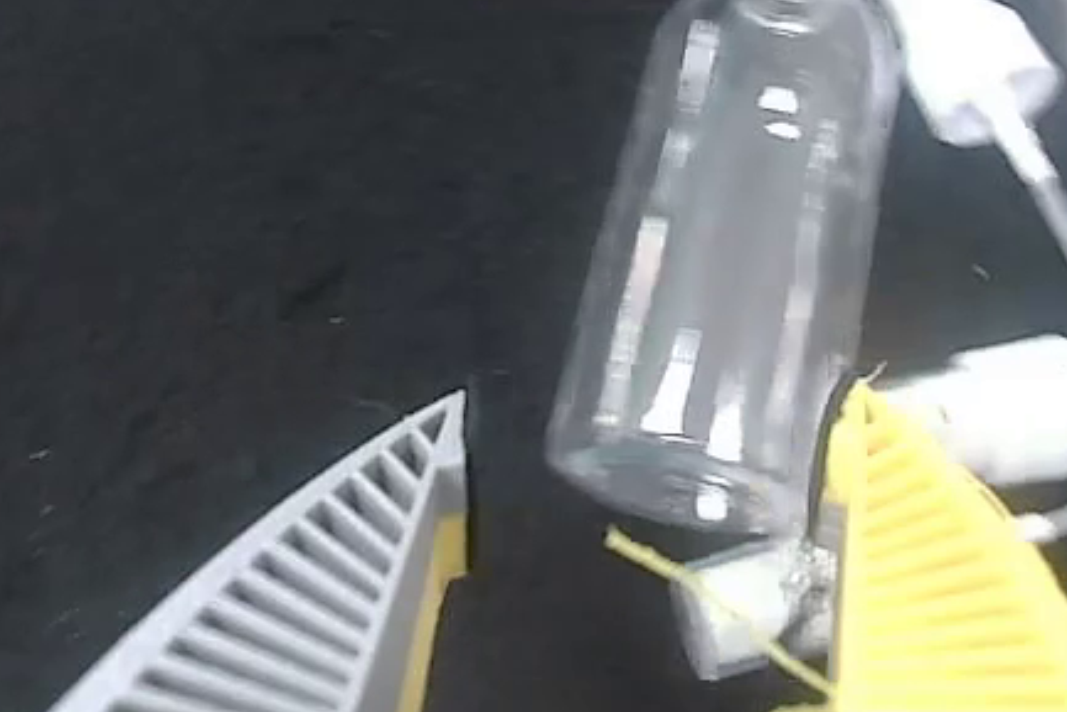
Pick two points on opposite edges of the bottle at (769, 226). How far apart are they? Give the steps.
Real span ~ 4.6 cm
Edge pixels: (615, 187), (868, 251)
Span in pixels = sqrt((868 - 615)**2 + (251 - 187)**2) = 261 px
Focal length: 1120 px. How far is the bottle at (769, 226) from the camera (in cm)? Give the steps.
Depth = focal length * real span / span in pixels = 1120 * 4.6 / 261 = 19.7 cm
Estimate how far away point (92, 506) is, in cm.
18.9
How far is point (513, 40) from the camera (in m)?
0.24
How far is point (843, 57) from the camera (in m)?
0.20
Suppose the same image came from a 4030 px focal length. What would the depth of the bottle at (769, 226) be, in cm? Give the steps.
Depth = focal length * real span / span in pixels = 4030 * 4.6 / 261 = 71.0 cm
